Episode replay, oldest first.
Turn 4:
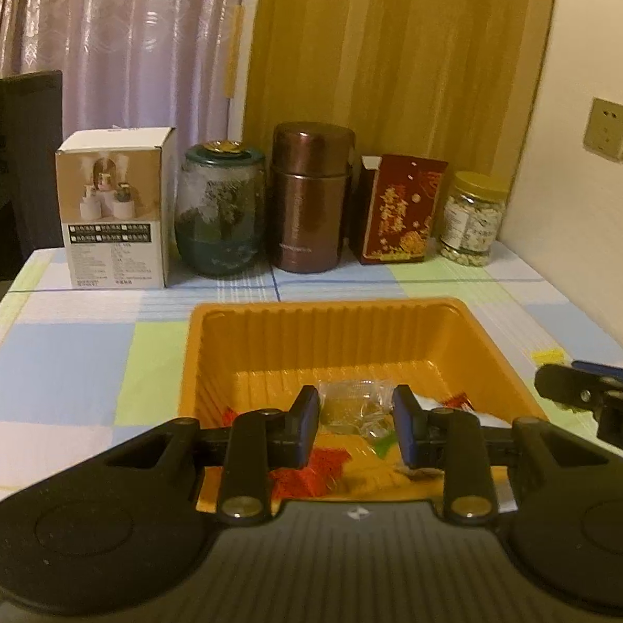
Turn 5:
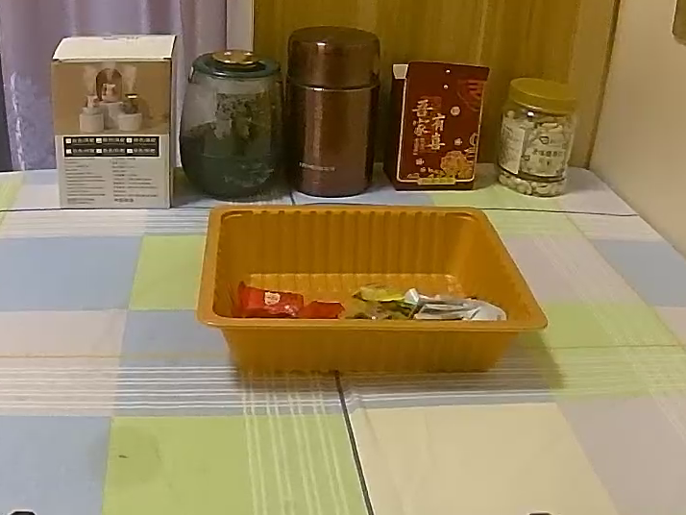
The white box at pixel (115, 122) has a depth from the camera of 754 millimeters.
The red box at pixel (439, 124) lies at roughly 837 millimeters from the camera.
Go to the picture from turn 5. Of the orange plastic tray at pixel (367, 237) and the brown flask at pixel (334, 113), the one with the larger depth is the brown flask.
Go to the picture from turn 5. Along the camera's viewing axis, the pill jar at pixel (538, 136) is 854 millimeters out.
